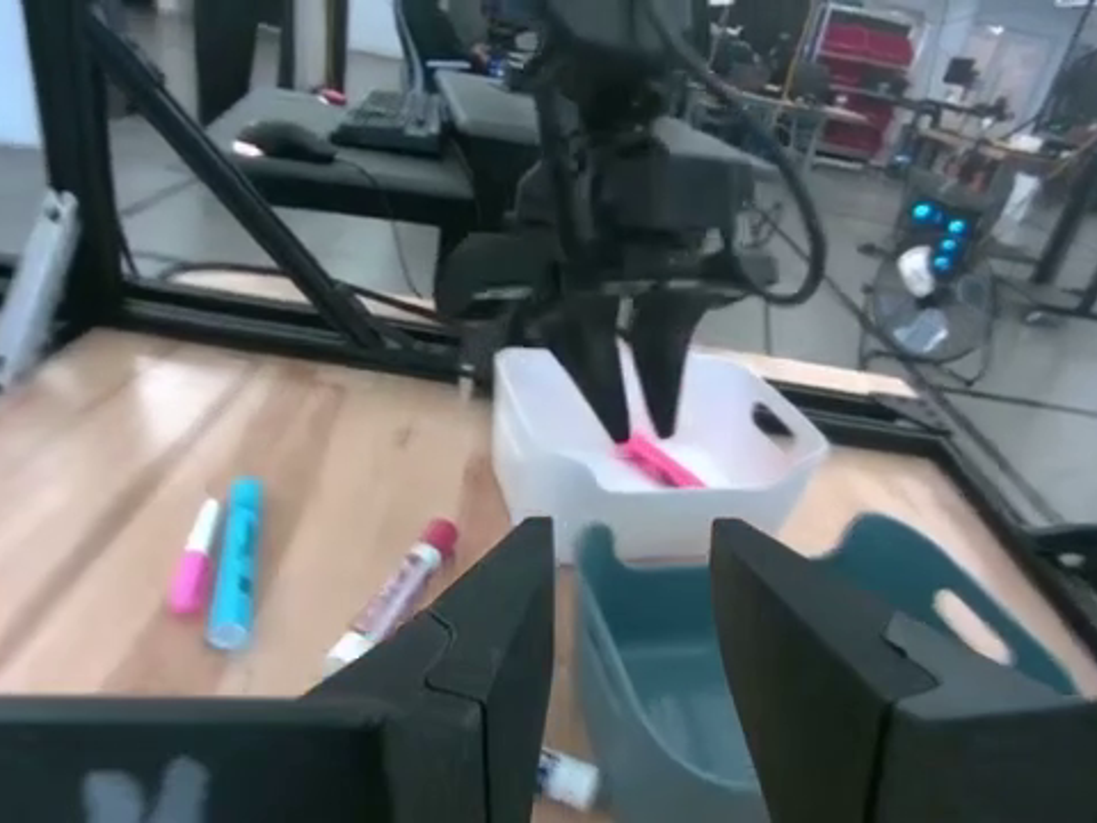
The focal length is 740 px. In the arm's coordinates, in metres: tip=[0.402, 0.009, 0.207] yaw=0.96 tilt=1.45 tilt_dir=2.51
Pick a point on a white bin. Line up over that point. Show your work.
White bin: at (746, 467)
Spot straight below the gripper: below the picture
Error right in the picture ≈ 0.161 m
Error up in the picture ≈ 0.370 m
Picture right, in the arm's axes = (cos(yaw), sin(yaw)) = (cos(0.96), sin(0.96)) = (0.574, 0.819)
Picture up, in the arm's axes = (-sin(yaw), cos(yaw)) = (-0.819, 0.574)
Move = error right × picture right + error up × picture up = 0.161 × (0.574, 0.819) + 0.370 × (-0.819, 0.574) = (-0.211, 0.344) m
Target = tip + move = (0.402, 0.009) + (-0.211, 0.344) = (0.191, 0.353) m
Length of the move = √((-0.211)² + 0.344²) = 0.404 m
Lined up before moving (within 0.02 m)? 0.404 ≥ 0.02, so no
